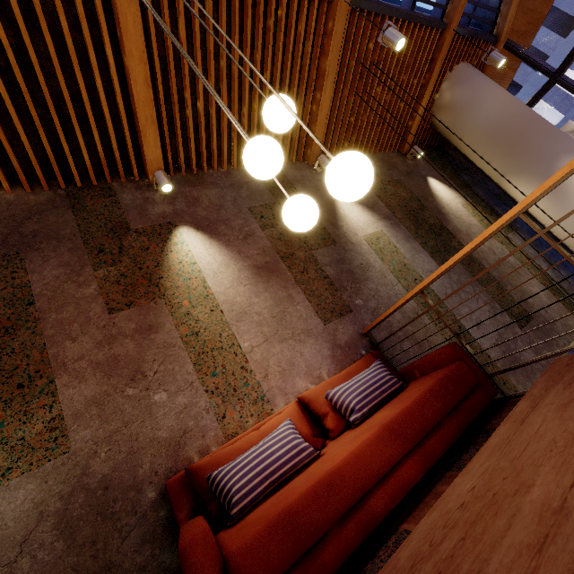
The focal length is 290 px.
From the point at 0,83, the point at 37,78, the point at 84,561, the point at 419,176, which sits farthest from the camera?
the point at 419,176

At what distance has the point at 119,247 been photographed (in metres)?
3.15

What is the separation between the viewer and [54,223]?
3.07 metres

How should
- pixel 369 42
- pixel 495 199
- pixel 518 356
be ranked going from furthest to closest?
pixel 495 199 > pixel 369 42 > pixel 518 356

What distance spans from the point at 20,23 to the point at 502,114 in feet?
23.1

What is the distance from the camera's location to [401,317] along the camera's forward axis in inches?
150

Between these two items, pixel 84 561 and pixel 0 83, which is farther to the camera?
pixel 0 83

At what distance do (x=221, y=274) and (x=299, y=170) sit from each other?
2606 mm

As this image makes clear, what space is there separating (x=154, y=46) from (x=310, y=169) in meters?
2.74

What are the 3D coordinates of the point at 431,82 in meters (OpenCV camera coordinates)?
(2.83, -3.98, 5.60)

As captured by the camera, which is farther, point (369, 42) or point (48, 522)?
point (369, 42)

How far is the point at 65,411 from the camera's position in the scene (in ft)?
7.38

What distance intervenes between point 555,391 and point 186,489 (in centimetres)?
229

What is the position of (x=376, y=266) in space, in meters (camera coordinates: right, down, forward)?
(1.30, -0.29, 4.19)

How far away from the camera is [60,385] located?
7.64 feet

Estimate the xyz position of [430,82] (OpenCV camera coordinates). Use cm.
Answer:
(278, -396, 557)

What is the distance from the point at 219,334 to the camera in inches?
116

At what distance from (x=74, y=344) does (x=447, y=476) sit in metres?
3.03

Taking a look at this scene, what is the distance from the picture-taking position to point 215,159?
4168mm

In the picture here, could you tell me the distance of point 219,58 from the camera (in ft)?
11.8

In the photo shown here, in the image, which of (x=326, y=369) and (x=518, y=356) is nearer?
(x=326, y=369)

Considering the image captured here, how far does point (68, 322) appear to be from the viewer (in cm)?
260

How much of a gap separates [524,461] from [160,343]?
8.76 ft
